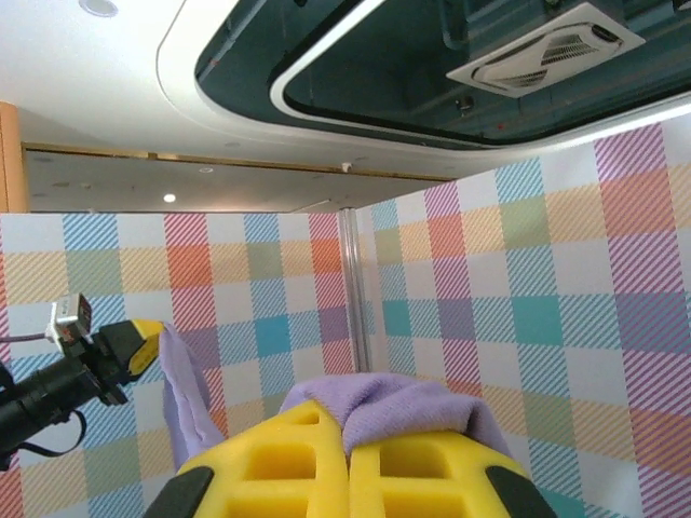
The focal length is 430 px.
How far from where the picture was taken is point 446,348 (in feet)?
2.993

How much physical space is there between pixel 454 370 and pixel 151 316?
62.6cm

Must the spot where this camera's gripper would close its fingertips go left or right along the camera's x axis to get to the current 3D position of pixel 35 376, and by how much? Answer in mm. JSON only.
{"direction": "left", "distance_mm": 326}

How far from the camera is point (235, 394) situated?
90.4 centimetres

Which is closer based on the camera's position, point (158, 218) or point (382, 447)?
point (382, 447)

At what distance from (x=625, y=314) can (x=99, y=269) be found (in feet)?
2.922

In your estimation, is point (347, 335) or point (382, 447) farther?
point (347, 335)

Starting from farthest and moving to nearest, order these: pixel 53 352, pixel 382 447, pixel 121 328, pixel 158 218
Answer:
1. pixel 158 218
2. pixel 53 352
3. pixel 121 328
4. pixel 382 447

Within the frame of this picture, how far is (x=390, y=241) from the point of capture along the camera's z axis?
3.361 feet

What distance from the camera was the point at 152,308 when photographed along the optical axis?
2.698 feet

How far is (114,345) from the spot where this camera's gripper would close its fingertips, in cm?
46.6

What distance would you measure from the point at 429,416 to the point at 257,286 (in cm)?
90.7

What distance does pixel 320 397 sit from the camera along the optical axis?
0.286 feet

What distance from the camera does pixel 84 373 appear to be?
1.479ft

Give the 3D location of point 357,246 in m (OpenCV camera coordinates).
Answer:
(0.046, -0.036, 1.111)

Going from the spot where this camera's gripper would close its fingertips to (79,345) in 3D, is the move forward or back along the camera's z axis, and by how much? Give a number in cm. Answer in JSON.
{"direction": "forward", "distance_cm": 36.5}

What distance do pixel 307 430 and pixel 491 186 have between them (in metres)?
0.807

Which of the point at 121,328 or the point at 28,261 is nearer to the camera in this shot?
the point at 121,328

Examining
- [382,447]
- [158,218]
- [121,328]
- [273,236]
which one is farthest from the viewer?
[273,236]

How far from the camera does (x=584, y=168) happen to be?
67.6 centimetres

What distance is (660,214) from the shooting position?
600mm

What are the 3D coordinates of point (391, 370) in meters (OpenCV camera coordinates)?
(0.126, 0.273, 1.050)

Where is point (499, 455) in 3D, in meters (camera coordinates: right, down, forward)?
(0.025, 0.030, 0.065)

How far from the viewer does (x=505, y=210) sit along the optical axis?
0.786m

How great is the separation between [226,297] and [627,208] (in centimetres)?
75.0

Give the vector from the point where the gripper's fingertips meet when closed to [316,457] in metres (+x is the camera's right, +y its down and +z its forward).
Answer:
(-0.005, -0.003, -0.024)

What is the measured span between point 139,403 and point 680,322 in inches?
34.77
